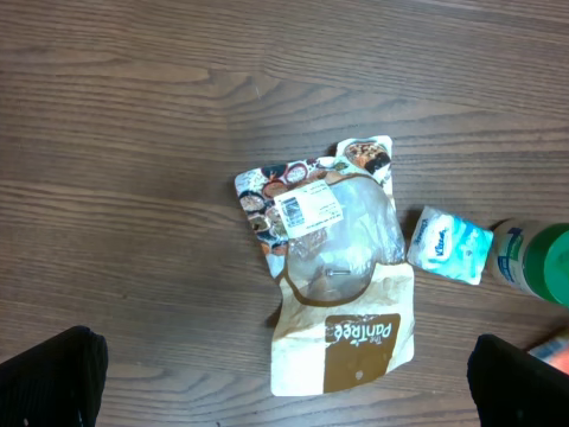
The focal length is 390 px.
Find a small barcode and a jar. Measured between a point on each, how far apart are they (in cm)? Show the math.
Small barcode: pixel (295, 220), depth ~ 31.5 cm
Jar: pixel (558, 260), depth ~ 29.3 cm
Offset in the image plane ~ 20.4 cm
Depth offset = 31.5 - 29.3 = 2.2 cm
Distance = sqrt(offset in the image plane**2 + depth offset**2) = sqrt(20.4**2 + 2.2**2) = 20.5 cm
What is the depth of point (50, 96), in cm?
35.0
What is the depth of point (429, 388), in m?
0.383
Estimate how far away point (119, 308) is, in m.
0.363
